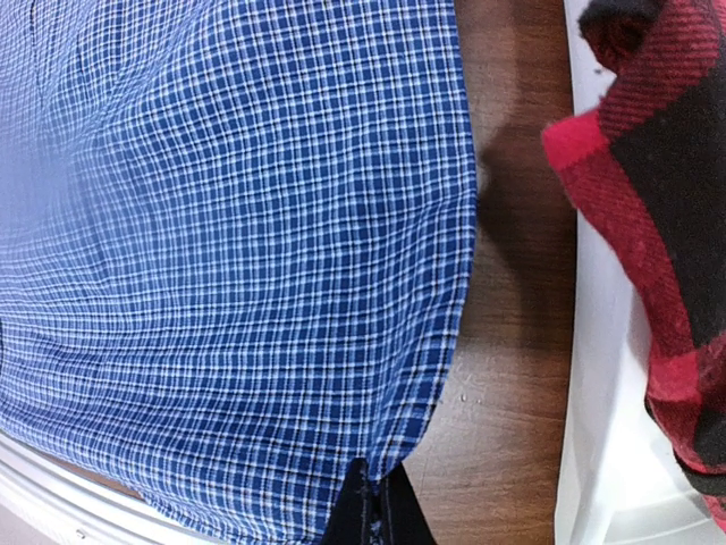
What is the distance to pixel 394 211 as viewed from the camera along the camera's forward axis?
13.9 cm

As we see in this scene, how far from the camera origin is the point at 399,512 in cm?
6.6

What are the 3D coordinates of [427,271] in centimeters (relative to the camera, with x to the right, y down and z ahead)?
(1.9, 0.1, 12.7)

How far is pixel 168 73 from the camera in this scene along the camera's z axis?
0.426ft

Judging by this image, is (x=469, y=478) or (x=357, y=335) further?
(x=469, y=478)

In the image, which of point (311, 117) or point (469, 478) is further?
point (469, 478)

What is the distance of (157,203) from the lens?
15.2 cm

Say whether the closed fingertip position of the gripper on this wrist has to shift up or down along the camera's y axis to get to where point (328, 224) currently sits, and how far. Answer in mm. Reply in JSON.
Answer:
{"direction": "up", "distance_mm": 72}

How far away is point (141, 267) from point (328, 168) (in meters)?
0.101

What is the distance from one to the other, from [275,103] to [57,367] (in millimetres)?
198

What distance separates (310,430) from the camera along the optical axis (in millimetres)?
136

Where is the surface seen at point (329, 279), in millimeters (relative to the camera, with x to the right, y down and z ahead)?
(-15, 4, 147)

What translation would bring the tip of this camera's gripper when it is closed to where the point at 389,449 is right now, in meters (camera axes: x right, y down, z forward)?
(0.004, -0.009, -0.001)

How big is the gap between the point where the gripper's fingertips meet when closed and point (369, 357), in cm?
5.1

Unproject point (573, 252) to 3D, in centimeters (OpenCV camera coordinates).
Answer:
(8.3, -0.7, 14.2)

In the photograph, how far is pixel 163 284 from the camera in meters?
0.161

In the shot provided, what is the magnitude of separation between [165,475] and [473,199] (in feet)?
0.549

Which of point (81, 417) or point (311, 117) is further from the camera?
point (81, 417)

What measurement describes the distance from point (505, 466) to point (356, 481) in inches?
4.59

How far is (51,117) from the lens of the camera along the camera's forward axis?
151mm

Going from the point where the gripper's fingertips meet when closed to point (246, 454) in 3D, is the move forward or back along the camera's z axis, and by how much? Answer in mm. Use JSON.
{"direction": "forward", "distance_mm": 40}

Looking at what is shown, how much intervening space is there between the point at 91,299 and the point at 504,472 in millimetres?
228

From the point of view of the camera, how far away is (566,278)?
0.144 metres

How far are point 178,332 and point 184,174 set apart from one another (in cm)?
7.2

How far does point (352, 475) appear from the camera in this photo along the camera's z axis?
8.0cm
